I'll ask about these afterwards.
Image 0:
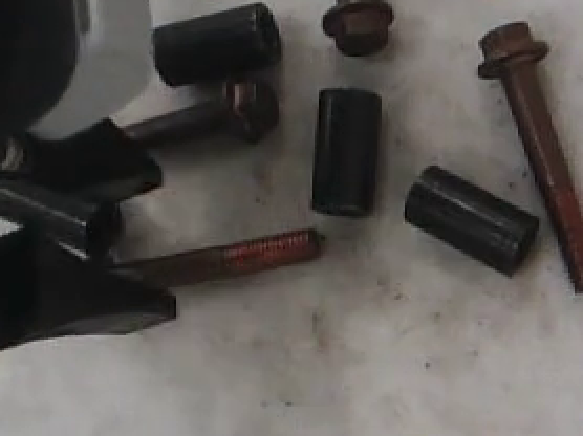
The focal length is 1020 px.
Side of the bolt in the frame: right.
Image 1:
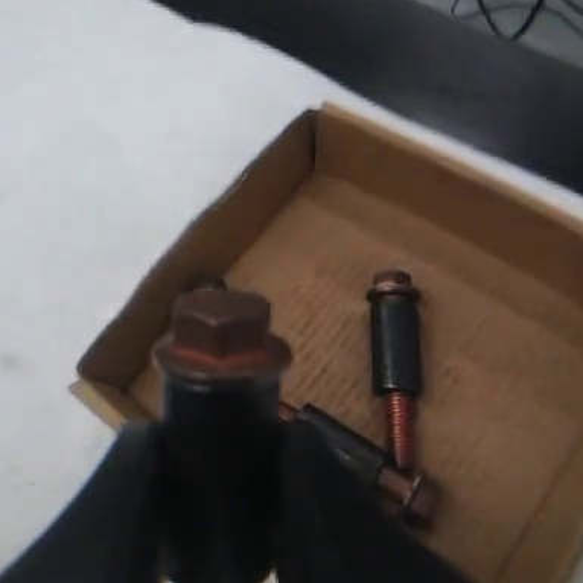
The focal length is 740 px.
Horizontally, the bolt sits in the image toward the right.
